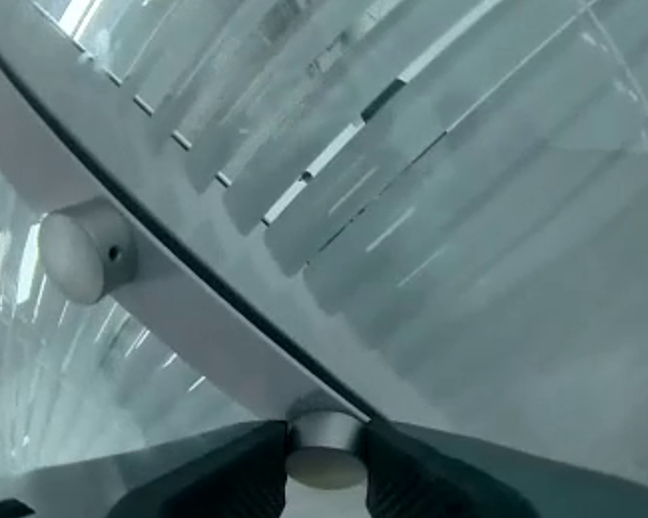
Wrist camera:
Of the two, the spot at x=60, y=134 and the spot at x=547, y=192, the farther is the spot at x=60, y=134.
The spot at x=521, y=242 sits 69 millimeters from the camera.
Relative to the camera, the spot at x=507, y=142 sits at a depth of 62 millimeters.
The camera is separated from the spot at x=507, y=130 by 61 millimeters.
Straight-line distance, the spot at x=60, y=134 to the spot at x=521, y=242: 166 millimeters.
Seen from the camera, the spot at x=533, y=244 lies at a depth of 68 millimeters.
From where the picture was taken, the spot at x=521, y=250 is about 70 millimeters away.
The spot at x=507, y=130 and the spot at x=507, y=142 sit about 3 millimeters from each other.
